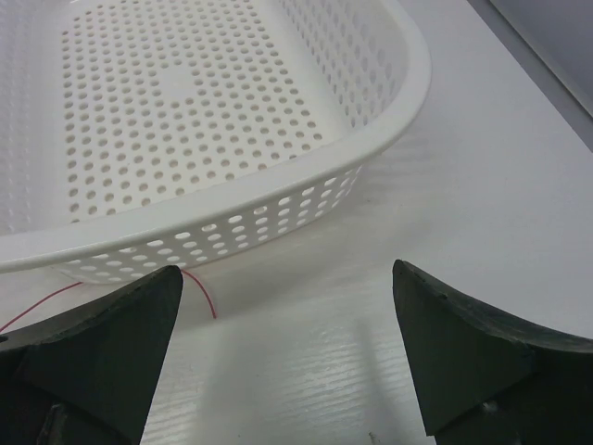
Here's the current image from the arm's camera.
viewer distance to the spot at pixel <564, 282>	195 mm
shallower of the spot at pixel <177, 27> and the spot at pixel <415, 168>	the spot at pixel <415, 168>
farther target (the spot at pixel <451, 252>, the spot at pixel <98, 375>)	the spot at pixel <451, 252>
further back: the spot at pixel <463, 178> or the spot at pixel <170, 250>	the spot at pixel <463, 178>
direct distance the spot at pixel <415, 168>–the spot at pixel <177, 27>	234 mm
